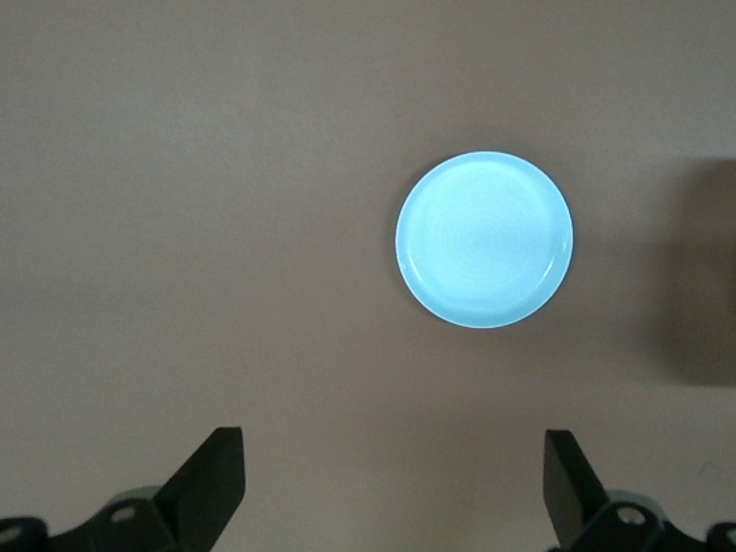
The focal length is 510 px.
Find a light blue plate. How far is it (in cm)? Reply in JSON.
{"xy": [483, 236], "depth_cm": 54.7}
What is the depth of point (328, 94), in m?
0.522
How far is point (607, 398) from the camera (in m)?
0.586
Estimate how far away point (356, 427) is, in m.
0.582
